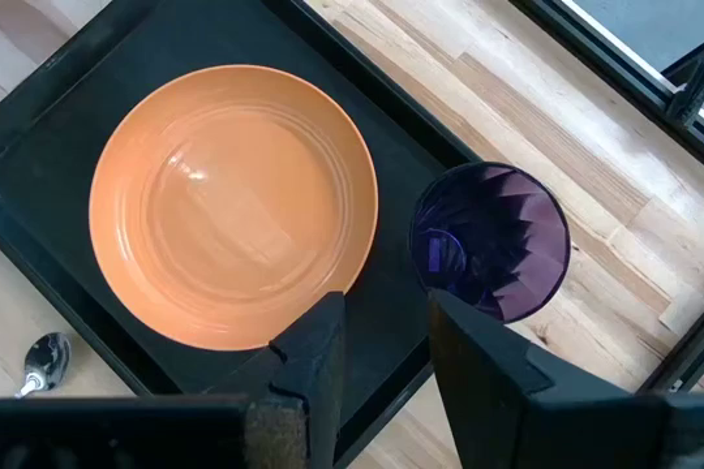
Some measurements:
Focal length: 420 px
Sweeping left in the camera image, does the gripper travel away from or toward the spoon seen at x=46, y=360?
toward
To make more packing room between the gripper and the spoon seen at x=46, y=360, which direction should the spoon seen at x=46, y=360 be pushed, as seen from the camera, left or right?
left
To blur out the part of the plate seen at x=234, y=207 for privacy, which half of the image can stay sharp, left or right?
right
